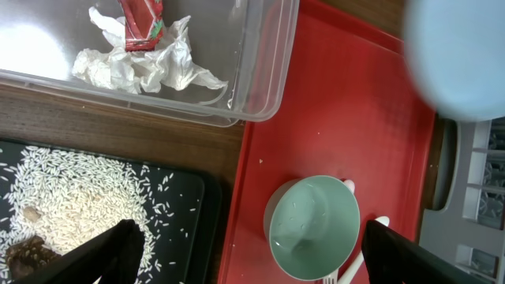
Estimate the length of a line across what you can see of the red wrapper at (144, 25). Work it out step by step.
Actual size ≈ 3.1 cm
Edges: (126, 26), (163, 24)
Size in the image = √((163 − 126)² + (26 − 24)²) = 37 px
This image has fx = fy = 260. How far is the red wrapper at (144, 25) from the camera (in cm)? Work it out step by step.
Distance = focal length × actual size / size in the image = 260 × 3.1 / 37 = 21.8 cm
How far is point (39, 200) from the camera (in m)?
0.23
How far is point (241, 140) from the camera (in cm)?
30.1
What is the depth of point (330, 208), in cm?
32.5
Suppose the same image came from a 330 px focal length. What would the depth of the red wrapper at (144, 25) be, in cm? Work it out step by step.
Distance = focal length × actual size / size in the image = 330 × 3.1 / 37 = 27.6 cm
